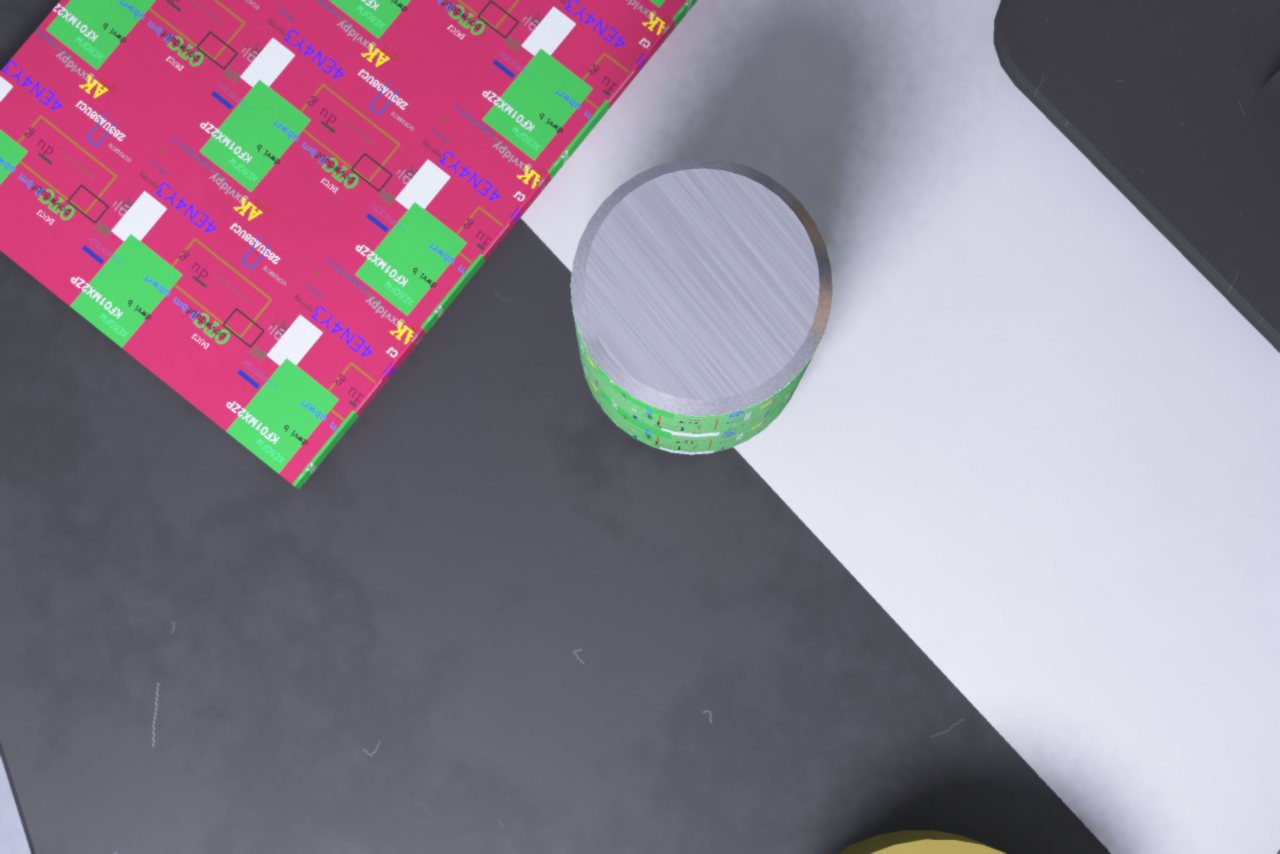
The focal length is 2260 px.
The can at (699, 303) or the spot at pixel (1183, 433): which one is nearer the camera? the can at (699, 303)
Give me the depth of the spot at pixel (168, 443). about 74.2cm
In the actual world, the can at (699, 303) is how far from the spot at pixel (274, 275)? about 17.0cm
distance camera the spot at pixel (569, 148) about 74.1cm
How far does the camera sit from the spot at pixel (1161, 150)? about 74.1cm
